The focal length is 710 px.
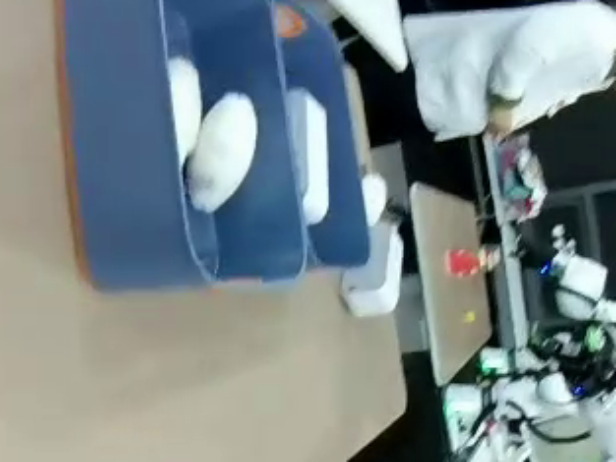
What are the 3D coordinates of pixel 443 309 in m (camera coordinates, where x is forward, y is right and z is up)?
(2.155, 0.416, -0.239)

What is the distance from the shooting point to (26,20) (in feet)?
1.51

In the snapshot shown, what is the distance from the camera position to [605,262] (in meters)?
4.42

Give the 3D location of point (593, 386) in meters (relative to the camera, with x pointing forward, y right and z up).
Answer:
(1.091, 0.470, -0.251)

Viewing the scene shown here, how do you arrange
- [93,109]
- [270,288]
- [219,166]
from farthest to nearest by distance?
[270,288], [219,166], [93,109]

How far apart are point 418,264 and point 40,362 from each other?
1704 mm

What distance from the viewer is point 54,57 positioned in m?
0.49

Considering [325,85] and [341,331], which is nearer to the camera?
[325,85]

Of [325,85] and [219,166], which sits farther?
[325,85]

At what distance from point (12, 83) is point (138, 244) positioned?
0.457ft

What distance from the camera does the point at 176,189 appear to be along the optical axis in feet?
1.44

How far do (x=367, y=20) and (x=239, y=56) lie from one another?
1.01 metres

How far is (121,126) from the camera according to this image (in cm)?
45.9

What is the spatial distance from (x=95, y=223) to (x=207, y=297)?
187 millimetres

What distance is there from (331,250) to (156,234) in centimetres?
38.0

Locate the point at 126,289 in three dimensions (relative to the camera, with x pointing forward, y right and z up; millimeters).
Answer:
(489, -127, -40)

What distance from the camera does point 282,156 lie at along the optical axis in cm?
62.7

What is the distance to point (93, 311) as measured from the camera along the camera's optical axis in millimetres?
484

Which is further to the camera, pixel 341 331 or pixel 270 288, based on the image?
pixel 341 331

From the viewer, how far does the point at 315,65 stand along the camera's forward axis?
83.0 centimetres

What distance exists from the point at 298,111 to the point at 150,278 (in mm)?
308

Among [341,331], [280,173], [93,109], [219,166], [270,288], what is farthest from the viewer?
[341,331]

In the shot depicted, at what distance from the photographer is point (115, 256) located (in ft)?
1.52
